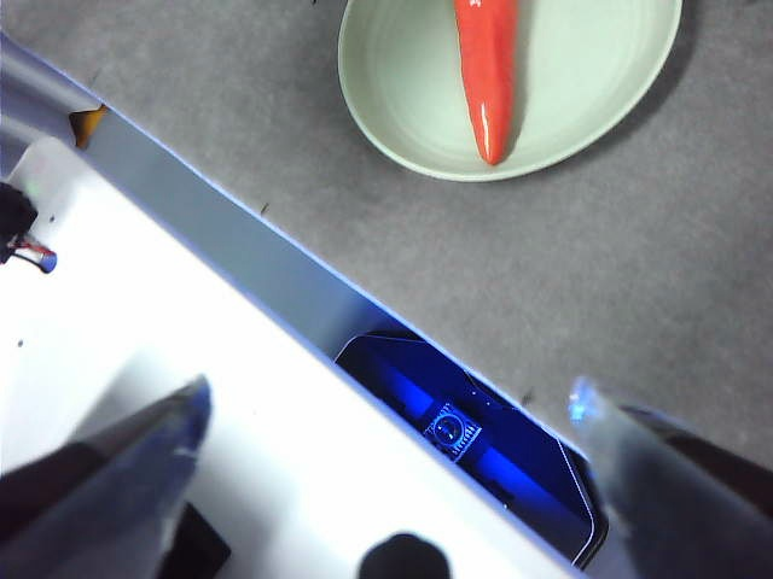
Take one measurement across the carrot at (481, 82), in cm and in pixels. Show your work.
Actual size ≈ 2.8 cm
Edge pixels: (464, 82), (513, 82)
Apparent size = 513 − 464 = 49 px
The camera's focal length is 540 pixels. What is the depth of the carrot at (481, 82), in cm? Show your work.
Depth = focal length × actual size / apparent size = 540 × 2.8 / 49 = 30.9 cm
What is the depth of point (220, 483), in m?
0.362
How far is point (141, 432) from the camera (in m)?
0.099
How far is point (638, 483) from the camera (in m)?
0.106
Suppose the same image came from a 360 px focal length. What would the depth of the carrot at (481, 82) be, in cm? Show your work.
Depth = focal length × actual size / apparent size = 360 × 2.8 / 49 = 20.6 cm
